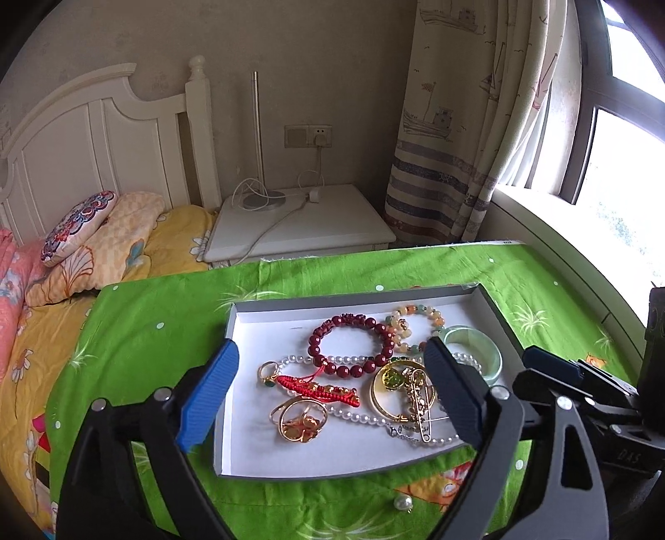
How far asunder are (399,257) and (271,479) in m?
0.320

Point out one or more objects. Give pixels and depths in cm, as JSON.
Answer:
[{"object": "bench", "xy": [137, 332], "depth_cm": 23.8}, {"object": "grey-rimmed white tray", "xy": [232, 319], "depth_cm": 23.9}]

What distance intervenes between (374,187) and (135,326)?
989 millimetres

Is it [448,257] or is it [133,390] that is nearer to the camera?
[133,390]

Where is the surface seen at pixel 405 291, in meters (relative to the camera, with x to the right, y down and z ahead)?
(0.081, 0.020, 0.272)

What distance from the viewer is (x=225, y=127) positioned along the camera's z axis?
748 mm

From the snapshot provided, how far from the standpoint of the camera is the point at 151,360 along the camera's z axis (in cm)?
21.3

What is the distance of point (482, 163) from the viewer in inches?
18.21

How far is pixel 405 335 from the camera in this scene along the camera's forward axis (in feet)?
0.830

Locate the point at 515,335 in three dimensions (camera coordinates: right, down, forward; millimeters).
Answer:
(197, 66, 218)

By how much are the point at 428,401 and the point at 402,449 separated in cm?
5.0

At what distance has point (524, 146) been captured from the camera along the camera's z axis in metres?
0.456

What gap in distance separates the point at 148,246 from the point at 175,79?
594 mm

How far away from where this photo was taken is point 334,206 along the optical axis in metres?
0.823

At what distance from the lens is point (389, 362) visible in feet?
0.714

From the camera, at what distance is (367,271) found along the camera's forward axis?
13.44 inches

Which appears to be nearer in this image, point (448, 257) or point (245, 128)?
point (448, 257)

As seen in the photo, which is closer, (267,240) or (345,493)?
(345,493)
